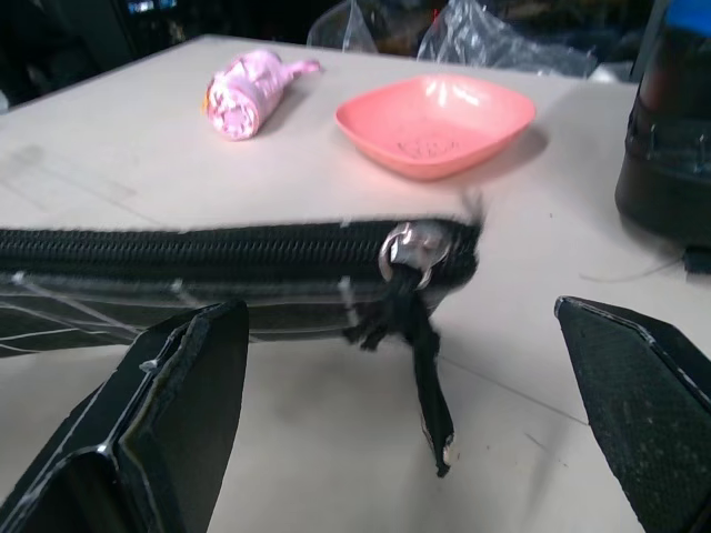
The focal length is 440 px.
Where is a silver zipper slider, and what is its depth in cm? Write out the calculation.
Position in the image: (418, 244)
Edges: (386, 237), (434, 265)
Size in the image = sqrt((434 - 386)**2 + (265 - 237)**2) = 56 px
True size ~ 1.1 cm
Depth = focal length * true size / size in the image = 440 * 1.1 / 56 = 8.6 cm
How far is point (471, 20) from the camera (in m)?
0.79
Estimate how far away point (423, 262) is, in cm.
8.7
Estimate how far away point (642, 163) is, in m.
0.23
